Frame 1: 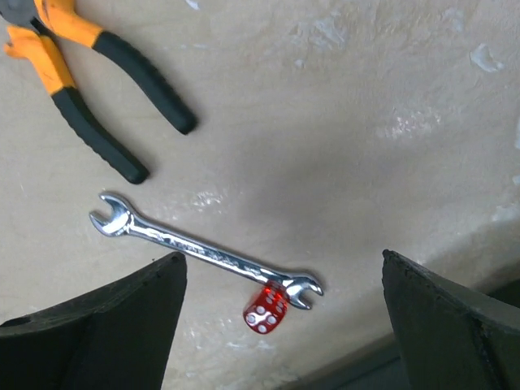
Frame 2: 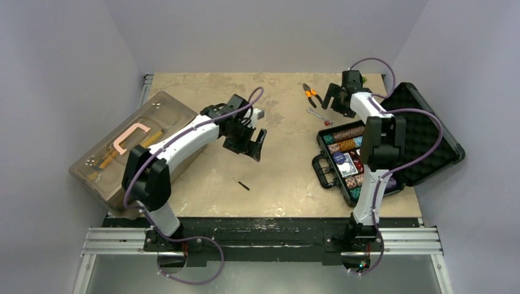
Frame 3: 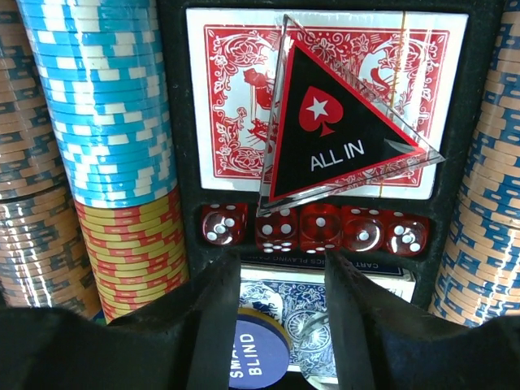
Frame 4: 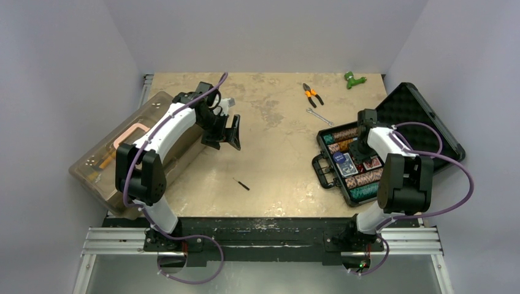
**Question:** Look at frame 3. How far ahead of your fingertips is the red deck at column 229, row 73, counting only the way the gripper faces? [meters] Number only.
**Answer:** 0.033

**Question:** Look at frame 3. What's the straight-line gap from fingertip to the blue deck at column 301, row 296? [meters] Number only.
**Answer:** 0.023

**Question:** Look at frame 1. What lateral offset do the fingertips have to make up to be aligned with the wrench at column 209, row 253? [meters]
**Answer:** left 0.041

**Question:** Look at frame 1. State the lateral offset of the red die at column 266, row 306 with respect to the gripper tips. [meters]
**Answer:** left 0.009

